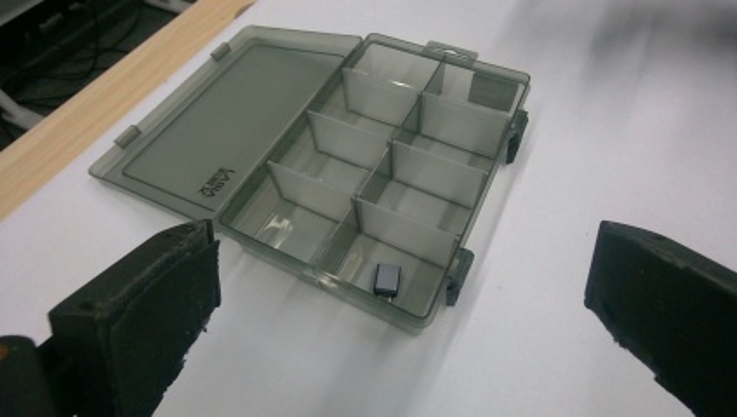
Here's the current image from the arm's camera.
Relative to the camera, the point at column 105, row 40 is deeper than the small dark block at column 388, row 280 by 135.1 centimeters.
